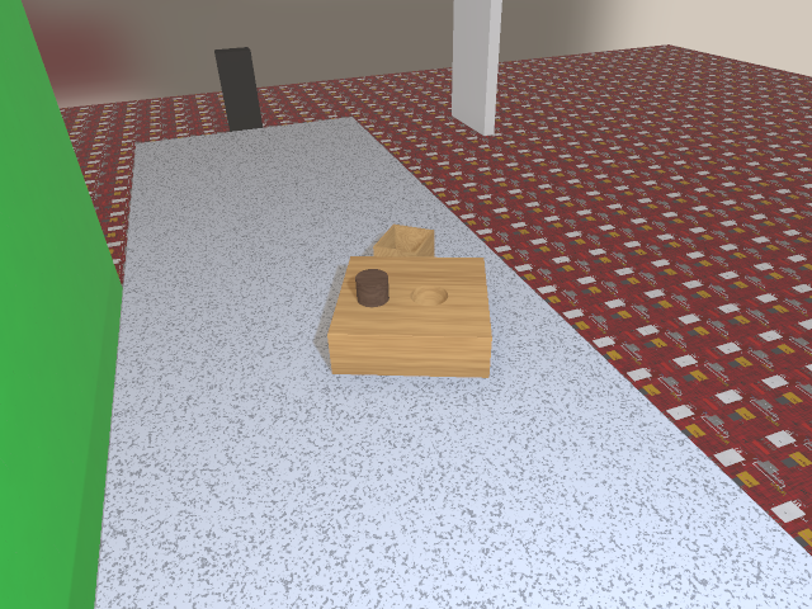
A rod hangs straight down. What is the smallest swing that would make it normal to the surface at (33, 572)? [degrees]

90°

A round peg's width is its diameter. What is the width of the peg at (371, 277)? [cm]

4.0cm

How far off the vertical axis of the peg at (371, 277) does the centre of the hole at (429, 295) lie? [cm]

7.0cm

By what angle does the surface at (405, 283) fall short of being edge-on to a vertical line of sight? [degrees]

90°

